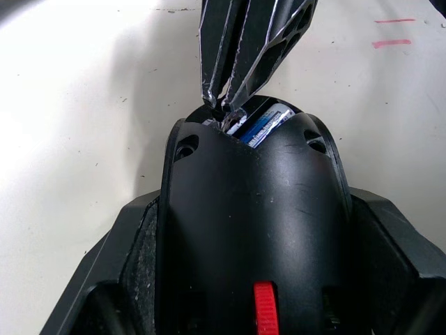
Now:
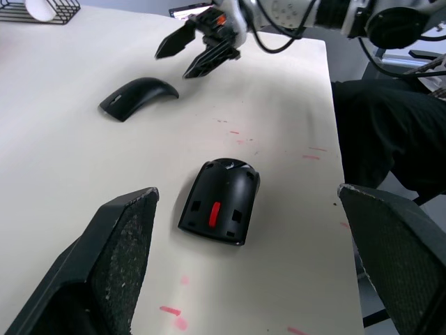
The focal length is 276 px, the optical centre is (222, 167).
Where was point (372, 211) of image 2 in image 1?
on the gripper
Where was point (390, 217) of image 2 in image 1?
on the gripper
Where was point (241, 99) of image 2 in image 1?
out of view
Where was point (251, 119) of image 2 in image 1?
out of view
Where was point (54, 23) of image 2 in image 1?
out of view
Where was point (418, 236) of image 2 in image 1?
on the gripper
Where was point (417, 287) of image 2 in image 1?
on the gripper
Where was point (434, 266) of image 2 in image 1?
on the gripper
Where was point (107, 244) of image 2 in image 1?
on the gripper
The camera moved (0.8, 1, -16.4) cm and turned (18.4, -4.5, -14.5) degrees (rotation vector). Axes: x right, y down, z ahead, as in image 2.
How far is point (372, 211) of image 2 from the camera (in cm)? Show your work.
Same point in image 1: it moves with the camera, so can't triangulate
Depth ≈ 8.1 cm
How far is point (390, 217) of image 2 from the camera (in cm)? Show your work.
Same point in image 1: it moves with the camera, so can't triangulate
Depth ≈ 7.2 cm
